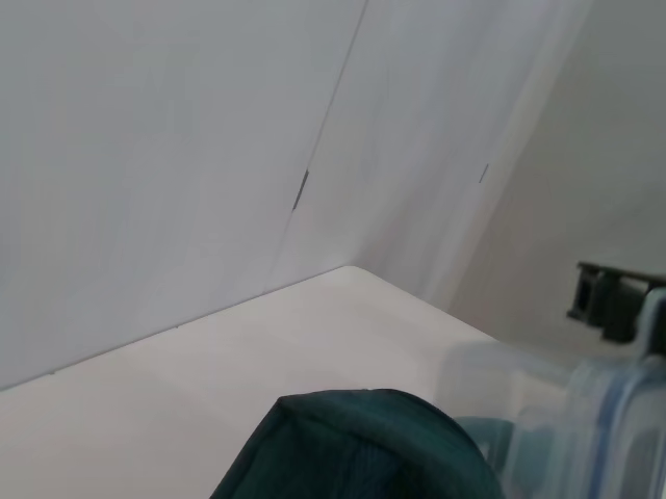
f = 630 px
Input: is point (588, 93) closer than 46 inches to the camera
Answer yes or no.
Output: no
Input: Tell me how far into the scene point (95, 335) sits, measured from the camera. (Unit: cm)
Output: 45.5 centimetres
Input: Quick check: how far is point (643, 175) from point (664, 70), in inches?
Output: 9.1 inches
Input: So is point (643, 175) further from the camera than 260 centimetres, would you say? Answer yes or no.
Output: no
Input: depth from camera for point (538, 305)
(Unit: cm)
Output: 159.6 centimetres
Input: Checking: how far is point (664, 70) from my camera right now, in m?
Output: 1.404 metres
